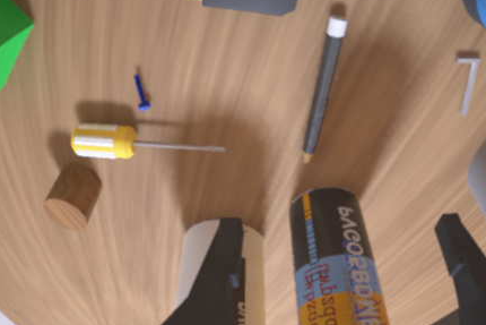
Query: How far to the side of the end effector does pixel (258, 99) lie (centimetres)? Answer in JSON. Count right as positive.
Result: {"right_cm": -3.6}
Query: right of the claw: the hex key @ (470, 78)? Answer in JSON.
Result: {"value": true}
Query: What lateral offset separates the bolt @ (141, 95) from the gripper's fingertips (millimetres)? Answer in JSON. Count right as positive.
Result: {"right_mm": -99}
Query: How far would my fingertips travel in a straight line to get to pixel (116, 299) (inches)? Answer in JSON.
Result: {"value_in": 14.9}
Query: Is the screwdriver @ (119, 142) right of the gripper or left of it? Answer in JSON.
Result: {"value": "left"}
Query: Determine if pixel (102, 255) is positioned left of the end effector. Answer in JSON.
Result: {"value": true}
